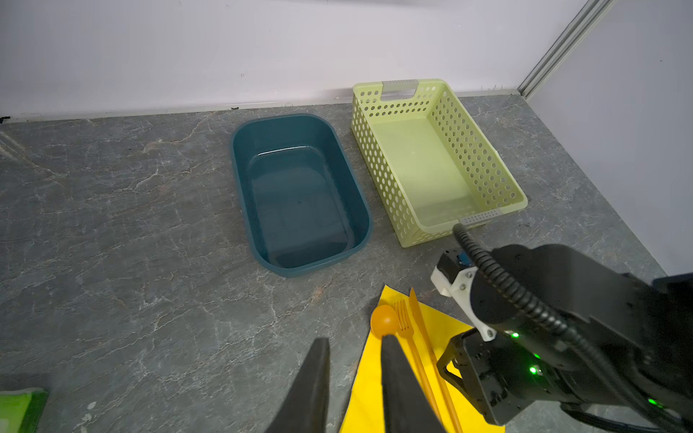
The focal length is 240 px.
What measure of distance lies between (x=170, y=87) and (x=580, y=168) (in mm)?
969

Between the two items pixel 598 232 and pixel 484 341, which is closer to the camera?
pixel 484 341

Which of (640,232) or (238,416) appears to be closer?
(238,416)

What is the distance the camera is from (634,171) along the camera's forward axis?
55.9 cm

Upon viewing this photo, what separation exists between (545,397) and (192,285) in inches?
15.32

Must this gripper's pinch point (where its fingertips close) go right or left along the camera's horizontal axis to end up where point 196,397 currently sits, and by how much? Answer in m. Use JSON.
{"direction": "left", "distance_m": 0.173}

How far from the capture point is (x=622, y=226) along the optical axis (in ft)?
1.746

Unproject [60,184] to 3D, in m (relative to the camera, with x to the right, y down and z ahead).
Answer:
(-0.422, -0.038, 0.354)

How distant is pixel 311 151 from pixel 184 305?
0.294 m

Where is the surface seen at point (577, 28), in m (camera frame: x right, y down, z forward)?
(0.560, -0.426, 0.603)

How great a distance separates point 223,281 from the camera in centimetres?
33.2

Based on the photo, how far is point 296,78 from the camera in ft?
1.664

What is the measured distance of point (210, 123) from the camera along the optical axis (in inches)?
17.79

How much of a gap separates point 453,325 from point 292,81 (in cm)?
51.8

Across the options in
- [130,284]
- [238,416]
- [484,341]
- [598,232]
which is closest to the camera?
[484,341]

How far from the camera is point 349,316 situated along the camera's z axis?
342 millimetres

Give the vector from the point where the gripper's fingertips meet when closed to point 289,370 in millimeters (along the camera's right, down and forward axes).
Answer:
(-75, 130, 207)

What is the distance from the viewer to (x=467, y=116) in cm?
46.5

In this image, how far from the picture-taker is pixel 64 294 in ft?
0.967

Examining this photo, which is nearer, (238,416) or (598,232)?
(238,416)

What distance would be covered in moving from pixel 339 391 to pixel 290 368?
2.58 inches

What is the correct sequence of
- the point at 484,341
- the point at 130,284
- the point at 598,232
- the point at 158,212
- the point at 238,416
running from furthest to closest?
the point at 598,232 > the point at 158,212 > the point at 130,284 > the point at 238,416 > the point at 484,341

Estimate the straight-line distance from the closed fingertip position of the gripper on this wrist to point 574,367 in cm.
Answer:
14.8

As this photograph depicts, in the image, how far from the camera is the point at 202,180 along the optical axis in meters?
0.396

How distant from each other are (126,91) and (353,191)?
435 millimetres

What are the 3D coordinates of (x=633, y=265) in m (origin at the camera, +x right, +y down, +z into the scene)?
(0.563, 0.099, 0.486)

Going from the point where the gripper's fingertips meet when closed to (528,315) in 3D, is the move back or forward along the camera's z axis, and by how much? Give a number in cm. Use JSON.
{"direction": "forward", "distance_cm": 3.7}
